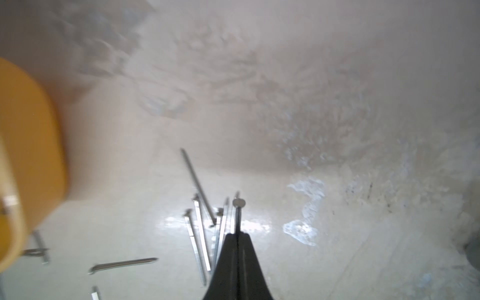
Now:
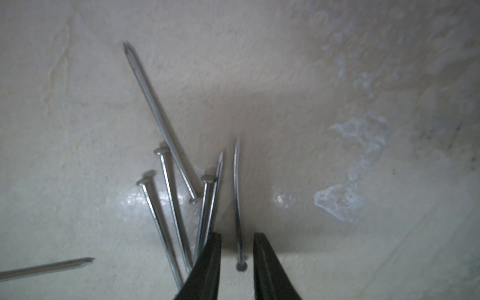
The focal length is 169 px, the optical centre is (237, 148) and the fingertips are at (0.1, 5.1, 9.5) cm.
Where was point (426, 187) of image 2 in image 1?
[359, 223]
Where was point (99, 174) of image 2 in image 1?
[164, 210]
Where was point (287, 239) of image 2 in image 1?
[269, 254]
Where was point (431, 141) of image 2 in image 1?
[354, 194]
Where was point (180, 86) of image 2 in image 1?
[206, 166]
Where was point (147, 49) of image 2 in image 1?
[191, 150]
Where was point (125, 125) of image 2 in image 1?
[179, 185]
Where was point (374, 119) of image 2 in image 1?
[313, 181]
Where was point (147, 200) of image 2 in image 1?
[187, 225]
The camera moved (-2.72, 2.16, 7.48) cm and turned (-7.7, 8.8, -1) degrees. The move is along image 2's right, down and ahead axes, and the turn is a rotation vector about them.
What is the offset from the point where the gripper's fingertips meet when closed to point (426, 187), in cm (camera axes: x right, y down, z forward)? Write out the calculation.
Match in image 1: (359, 223)
Lens distortion: small
Without the rotation = (359, 223) rotated by (7.7, -8.8, 1) degrees = (318, 194)
Parallax in x = 318 − 426 = -108 px
Pixels from centre = 318 − 237 = 81 px
Depth = (focal length × move right − pixels from centre × move ahead) ÷ parallax = (169 × (-2.72) − 81 × 7.48) ÷ (-108) = (-459.68 − 605.88) ÷ (-108) = -1065.56 ÷ (-108) = 9.9 cm
Right of the camera ≈ 11.2 cm
Down from the camera ≈ 2.1 cm
Offset = (right, down, depth) − fingertips = (11.2, 2.1, 9.9) − (0.1, 5.1, 9.5) = (11.1, -3.0, 0.4) cm
If I closed now, would that point be between the fingertips? no
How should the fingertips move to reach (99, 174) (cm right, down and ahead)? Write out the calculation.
Match in image 1: (164, 210)
Lens distortion: small
Without the rotation = (164, 210) rotated by (7.7, -8.8, 1) degrees = (134, 188)
Parallax in x = 134 − 99 = 35 px
Pixels from centre = 134 − 237 = -103 px
Depth = (focal length × move right − pixels from centre × move ahead) ÷ parallax = (169 × (-2.72) − (-103) × 7.48) ÷ 35 = (-459.68 − (-770.44)) ÷ 35 = 310.76 ÷ 35 = 8.9 cm
Right of the camera = (x − centre x) × depth ÷ focal length = (99 − 237) × 8.9 ÷ 169 = -7.3 cm
Down from the camera = (y − centre y) × depth ÷ focal length = (174 − 148) × 8.9 ÷ 169 = 1.4 cm
Offset = (right, down, depth) − fingertips = (-7.3, 1.4, 8.9) − (0.1, 5.1, 9.5) = (-7.4, -3.7, -0.6) cm
If I closed now, would that point be between the fingertips? no
